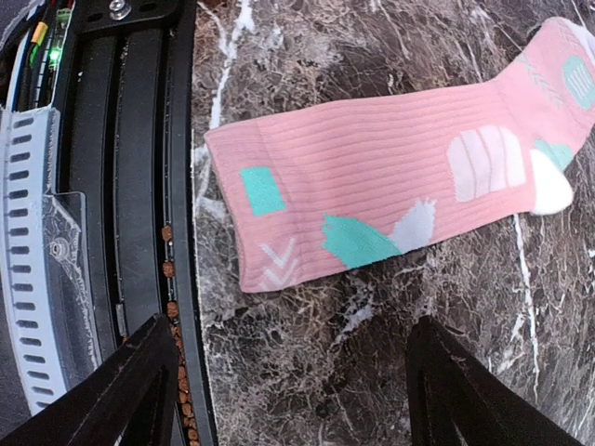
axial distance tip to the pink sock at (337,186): 9 centimeters.
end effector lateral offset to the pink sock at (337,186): Right 2 centimeters.
